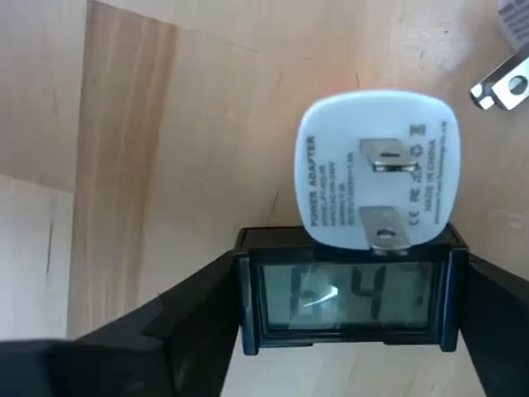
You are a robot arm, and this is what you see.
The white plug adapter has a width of 30 millimeters.
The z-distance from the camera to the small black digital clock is 95 millimeters.
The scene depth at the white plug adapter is 62 millimeters.
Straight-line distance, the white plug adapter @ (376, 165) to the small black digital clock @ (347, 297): 45 millimeters.
